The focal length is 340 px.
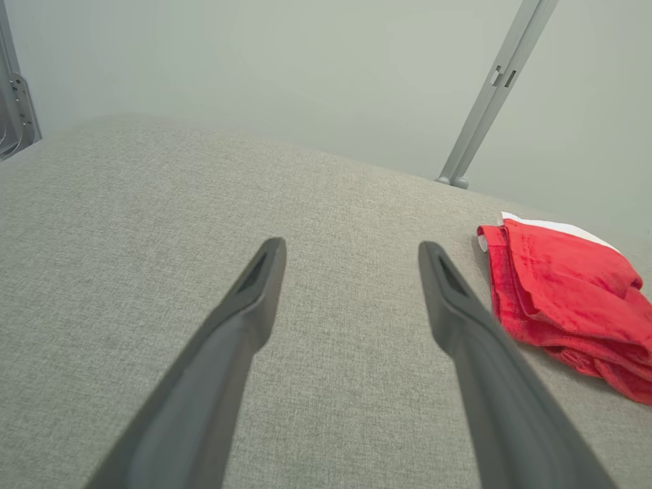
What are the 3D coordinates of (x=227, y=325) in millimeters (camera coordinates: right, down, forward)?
(-21, 17, 71)

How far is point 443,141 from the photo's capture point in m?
0.719

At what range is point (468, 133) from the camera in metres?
0.705

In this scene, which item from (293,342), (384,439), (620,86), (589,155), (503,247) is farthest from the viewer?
(589,155)

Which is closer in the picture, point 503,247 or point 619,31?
point 503,247

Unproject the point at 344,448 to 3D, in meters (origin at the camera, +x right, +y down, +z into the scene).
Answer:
(0.010, 0.113, 0.185)

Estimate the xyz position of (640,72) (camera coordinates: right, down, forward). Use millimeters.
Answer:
(640, -351, 605)

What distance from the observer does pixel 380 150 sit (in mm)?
740

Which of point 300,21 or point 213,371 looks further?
point 300,21

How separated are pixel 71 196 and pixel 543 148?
2.815 feet

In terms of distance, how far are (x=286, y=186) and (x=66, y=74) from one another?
652 mm

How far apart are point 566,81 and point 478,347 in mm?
808

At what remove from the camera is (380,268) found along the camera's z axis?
28.4 centimetres

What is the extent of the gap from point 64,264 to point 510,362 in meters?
0.271

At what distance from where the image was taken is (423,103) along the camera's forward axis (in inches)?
26.31

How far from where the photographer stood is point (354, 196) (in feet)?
1.191

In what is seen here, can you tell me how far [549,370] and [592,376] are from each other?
0.039 meters

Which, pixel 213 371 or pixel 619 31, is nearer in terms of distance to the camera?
pixel 213 371

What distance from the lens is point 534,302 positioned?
0.239m

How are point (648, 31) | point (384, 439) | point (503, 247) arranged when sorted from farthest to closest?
point (648, 31), point (503, 247), point (384, 439)

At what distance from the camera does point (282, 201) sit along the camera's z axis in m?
0.327

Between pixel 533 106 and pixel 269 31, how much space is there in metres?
0.561

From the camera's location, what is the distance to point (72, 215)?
26.3 centimetres
